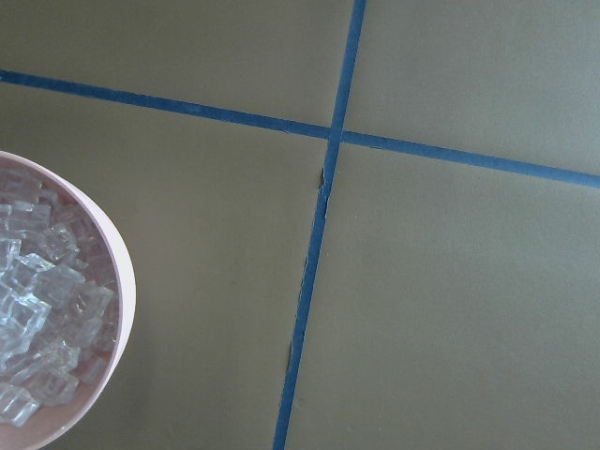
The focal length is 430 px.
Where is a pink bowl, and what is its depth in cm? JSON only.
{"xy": [49, 422], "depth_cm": 30.0}
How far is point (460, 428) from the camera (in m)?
0.371
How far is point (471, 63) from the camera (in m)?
0.367
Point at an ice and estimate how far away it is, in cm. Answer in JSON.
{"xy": [17, 403], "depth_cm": 30.9}
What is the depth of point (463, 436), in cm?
37.1
